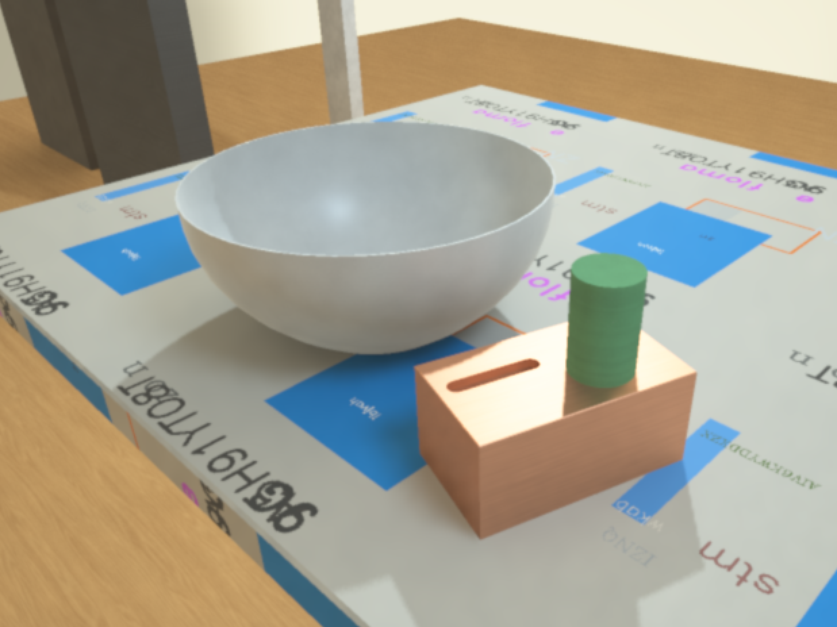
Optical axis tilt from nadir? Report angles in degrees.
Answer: 60
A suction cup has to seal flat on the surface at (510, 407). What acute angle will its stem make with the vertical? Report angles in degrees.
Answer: 0
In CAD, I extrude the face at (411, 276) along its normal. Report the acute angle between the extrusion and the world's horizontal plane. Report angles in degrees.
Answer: 6
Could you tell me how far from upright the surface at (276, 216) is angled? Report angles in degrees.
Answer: 33
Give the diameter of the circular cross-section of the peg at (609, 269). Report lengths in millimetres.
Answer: 33
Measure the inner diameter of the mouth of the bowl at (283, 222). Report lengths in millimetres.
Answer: 220
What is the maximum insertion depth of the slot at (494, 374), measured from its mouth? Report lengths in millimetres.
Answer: 5
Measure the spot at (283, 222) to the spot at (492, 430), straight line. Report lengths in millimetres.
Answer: 290
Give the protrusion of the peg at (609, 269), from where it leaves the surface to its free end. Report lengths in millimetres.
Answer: 51
